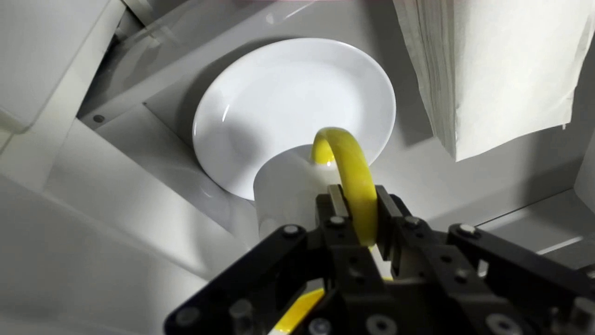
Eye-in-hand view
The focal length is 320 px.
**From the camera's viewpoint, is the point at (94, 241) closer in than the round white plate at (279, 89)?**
yep

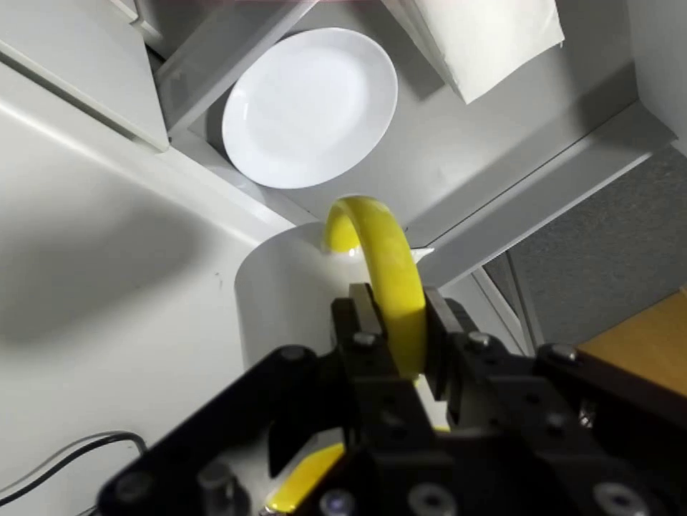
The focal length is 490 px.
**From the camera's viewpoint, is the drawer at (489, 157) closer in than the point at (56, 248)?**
nope

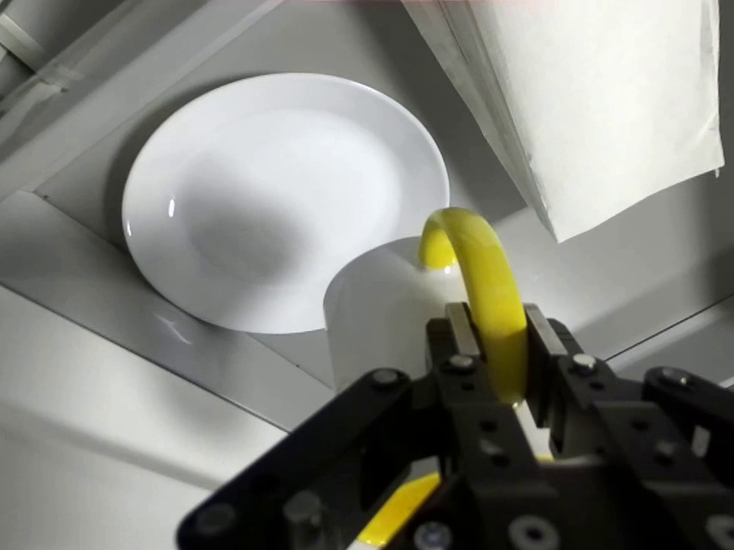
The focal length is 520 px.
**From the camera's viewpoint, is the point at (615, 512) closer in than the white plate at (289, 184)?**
yep

